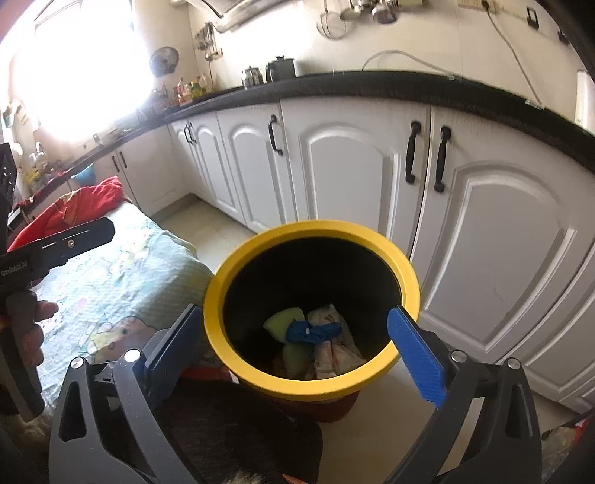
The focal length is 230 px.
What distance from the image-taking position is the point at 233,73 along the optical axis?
1321 mm

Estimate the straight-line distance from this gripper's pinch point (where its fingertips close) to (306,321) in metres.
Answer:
0.297

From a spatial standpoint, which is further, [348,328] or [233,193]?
[233,193]

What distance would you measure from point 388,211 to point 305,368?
0.376 m

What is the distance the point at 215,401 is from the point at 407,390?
22.37 inches

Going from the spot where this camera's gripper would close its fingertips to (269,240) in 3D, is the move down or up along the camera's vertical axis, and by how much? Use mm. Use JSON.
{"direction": "up", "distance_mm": 43}

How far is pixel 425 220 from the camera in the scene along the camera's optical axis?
420mm

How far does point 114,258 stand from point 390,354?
0.426 metres

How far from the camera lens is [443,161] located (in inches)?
12.17

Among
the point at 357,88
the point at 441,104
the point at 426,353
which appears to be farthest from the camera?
the point at 357,88

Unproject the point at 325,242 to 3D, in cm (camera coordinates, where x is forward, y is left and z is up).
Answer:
(37.4, -5.0, 0.4)

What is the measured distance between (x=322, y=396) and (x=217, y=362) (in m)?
0.232

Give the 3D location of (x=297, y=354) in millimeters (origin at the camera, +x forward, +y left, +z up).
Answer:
(387, -4, -203)

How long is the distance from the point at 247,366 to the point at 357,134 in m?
0.460

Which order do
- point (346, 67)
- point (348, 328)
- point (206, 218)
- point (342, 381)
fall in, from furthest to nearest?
1. point (206, 218)
2. point (346, 67)
3. point (348, 328)
4. point (342, 381)

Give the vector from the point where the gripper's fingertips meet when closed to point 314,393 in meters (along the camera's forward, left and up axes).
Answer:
(0.040, -0.016, -0.094)

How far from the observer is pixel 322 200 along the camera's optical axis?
0.635 metres

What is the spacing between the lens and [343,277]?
0.398m

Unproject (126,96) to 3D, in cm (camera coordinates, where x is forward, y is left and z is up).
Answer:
(124.5, 147.0, 128.2)

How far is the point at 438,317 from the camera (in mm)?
516

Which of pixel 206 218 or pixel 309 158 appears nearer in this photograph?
pixel 309 158

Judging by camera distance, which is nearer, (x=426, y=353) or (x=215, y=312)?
(x=426, y=353)

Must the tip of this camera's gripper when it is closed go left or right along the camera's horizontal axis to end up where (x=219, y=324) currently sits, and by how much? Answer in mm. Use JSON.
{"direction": "left", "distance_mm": 92}

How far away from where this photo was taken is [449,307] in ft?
1.548

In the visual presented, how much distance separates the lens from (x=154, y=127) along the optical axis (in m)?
1.214

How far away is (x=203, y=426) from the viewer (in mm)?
171

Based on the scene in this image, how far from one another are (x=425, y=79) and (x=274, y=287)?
0.444 metres
